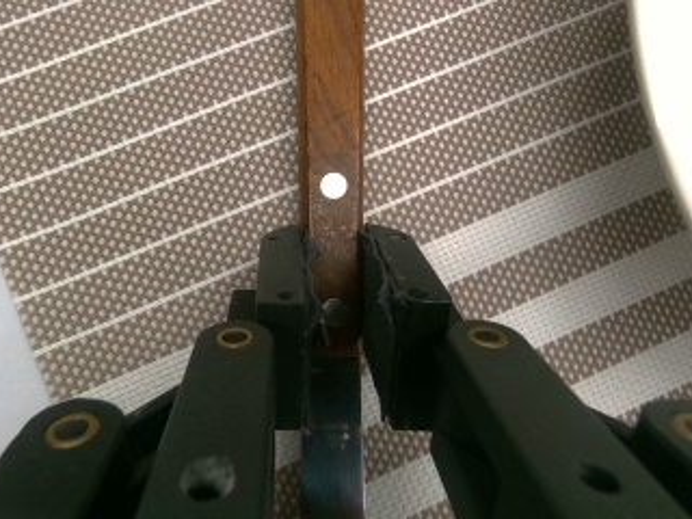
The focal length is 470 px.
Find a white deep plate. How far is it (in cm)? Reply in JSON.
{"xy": [688, 33], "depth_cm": 8.6}
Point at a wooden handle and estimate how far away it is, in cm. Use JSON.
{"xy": [338, 249], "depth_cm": 9.4}
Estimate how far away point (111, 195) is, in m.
0.111
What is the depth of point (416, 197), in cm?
11.5
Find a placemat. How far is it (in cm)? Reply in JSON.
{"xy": [117, 102], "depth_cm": 11.3}
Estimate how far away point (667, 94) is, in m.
0.082
